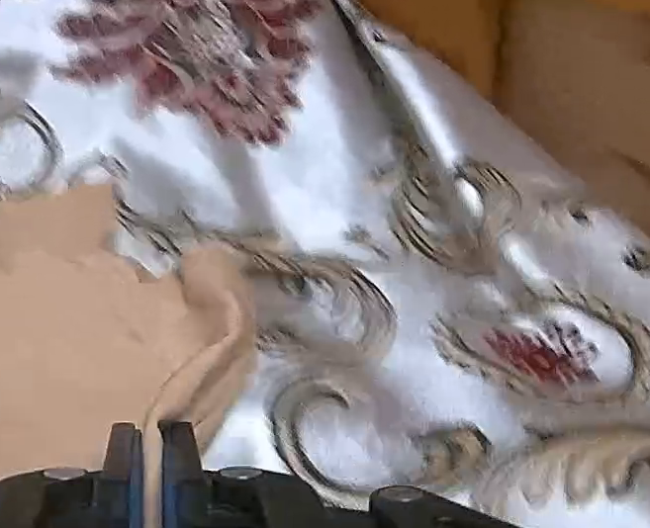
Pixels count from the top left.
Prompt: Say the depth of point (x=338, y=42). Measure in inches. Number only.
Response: 16.6

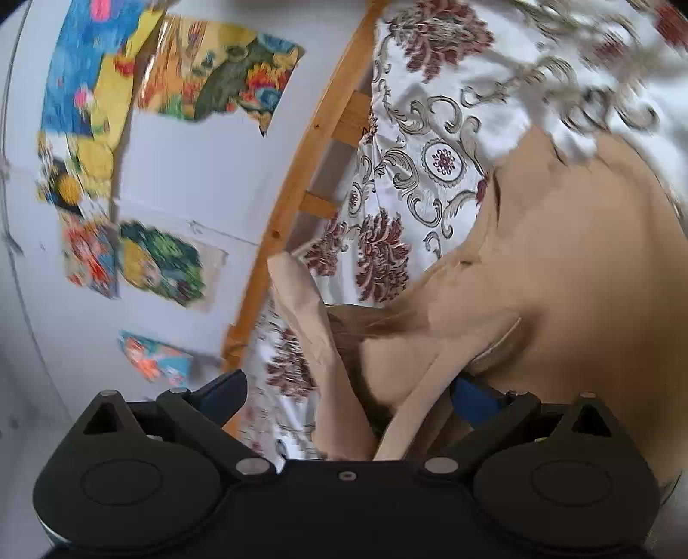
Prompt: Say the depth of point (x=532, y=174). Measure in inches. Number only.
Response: 8.6

